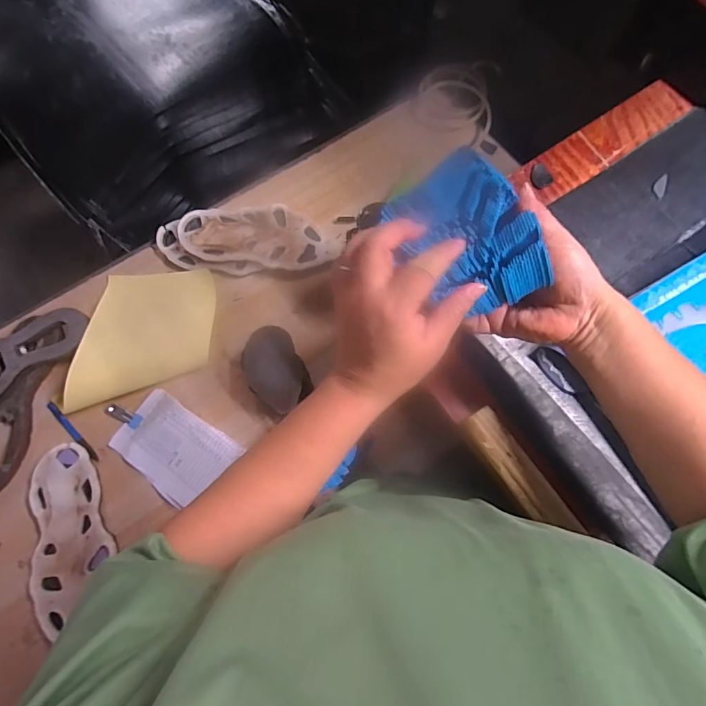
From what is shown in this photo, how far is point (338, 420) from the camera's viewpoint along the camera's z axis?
312mm

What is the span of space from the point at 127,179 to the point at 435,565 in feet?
3.09

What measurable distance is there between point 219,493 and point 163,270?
0.59m

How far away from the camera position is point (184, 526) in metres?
0.30

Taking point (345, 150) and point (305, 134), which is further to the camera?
point (305, 134)

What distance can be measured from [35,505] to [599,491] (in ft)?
2.49

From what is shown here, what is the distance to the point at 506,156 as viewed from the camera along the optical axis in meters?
0.86

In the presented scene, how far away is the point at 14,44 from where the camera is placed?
0.89 m

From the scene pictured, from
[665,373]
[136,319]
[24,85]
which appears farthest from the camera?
[24,85]

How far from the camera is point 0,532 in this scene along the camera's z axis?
64.8 centimetres

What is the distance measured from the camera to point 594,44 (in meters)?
0.63

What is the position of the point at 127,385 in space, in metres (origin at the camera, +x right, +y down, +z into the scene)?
(-0.372, 0.053, 0.691)

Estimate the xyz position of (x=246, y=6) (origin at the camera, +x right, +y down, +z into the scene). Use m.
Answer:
(-0.235, -0.760, 0.913)

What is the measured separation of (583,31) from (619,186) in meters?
0.29

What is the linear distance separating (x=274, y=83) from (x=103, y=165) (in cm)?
40.8

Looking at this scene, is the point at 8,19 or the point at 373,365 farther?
the point at 8,19

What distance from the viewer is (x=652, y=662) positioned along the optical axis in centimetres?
19.0

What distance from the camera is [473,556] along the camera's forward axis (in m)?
0.25

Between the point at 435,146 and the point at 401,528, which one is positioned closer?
the point at 401,528

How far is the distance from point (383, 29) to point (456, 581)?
1.30 meters

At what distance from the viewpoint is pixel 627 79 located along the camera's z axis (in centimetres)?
63.4

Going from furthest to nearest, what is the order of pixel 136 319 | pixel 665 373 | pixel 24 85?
pixel 24 85 → pixel 136 319 → pixel 665 373

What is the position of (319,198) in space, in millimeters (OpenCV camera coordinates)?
(-66, -302, 828)
